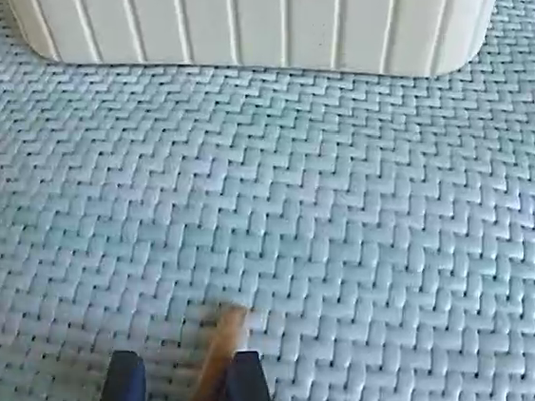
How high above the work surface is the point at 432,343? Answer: 0 millimeters
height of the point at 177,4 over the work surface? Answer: 26 millimeters
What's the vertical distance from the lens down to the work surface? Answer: 127 millimeters
